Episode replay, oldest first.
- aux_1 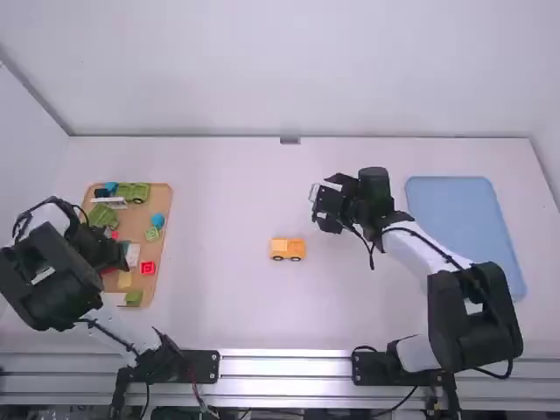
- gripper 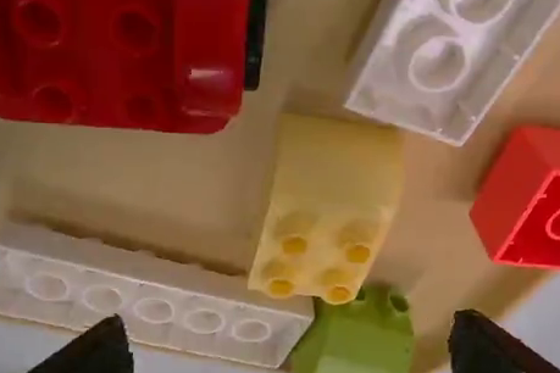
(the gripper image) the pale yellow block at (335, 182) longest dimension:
0.050 m
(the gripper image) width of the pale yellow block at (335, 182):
0.031 m
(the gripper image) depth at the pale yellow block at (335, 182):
0.115 m
